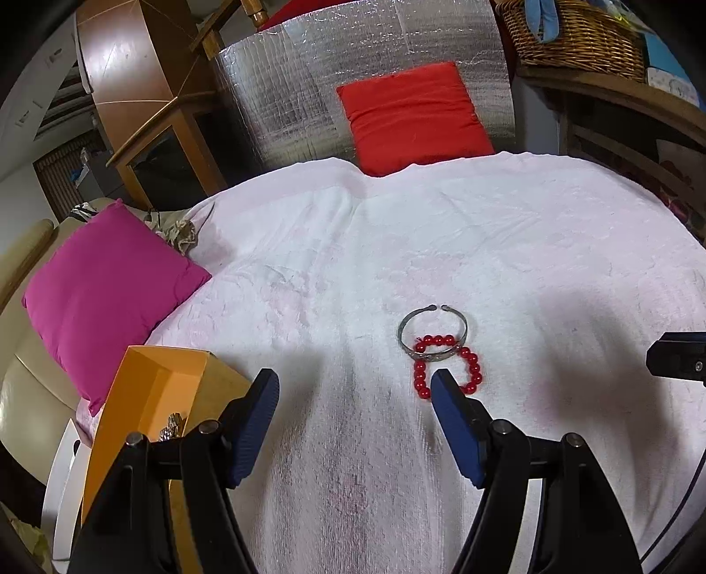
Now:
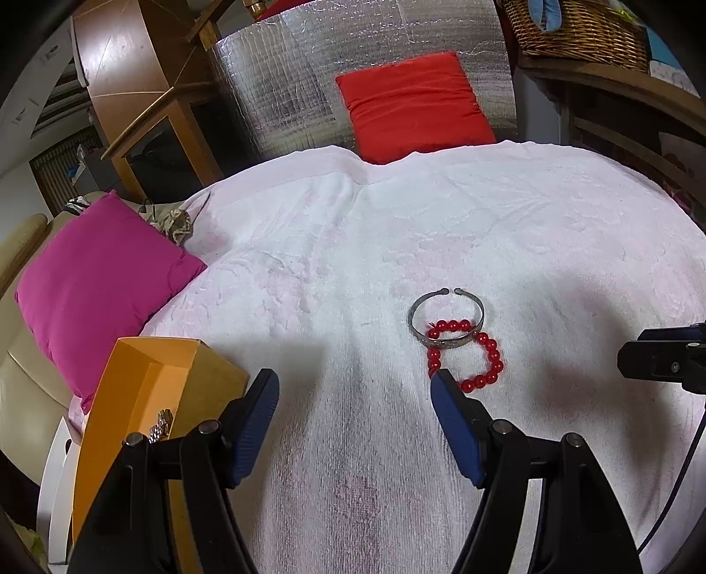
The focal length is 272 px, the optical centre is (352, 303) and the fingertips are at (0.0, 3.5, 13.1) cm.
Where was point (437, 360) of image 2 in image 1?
[423, 372]
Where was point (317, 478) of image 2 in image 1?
[312, 475]
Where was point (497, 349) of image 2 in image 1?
[478, 363]
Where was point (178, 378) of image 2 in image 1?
[187, 385]
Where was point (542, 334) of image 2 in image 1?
[522, 349]
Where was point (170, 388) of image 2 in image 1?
[180, 394]
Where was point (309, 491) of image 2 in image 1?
[305, 487]
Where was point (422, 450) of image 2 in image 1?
[406, 452]
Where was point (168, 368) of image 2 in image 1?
[177, 375]
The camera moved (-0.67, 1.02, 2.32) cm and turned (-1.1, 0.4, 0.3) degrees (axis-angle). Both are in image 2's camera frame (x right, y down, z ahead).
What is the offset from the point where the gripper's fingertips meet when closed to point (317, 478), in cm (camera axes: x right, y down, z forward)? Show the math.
In image 1: (312, 475)
Lens distortion: too large to triangulate
Depth by eye ≈ 15.5 cm
Right of the camera ≈ -2.4 cm
Down from the camera ≈ 11.9 cm
From the fingertips = (right, down, depth) - fingertips = (-2.4, 11.9, 15.5) - (0.0, 3.5, 13.1) = (-2.4, 8.4, 2.4) cm
If I closed now, would that point be between the fingertips? no
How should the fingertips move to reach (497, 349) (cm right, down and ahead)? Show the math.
In image 1: (478, 363)
Lens distortion: too large to triangulate
Depth by eye ≈ 17.8 cm
Right of the camera ≈ 10.7 cm
Down from the camera ≈ 3.4 cm
From the fingertips = (right, down, depth) - fingertips = (10.7, 3.4, 17.8) - (0.0, 3.5, 13.1) = (10.7, -0.1, 4.7) cm
If I closed now, would that point be between the fingertips? no
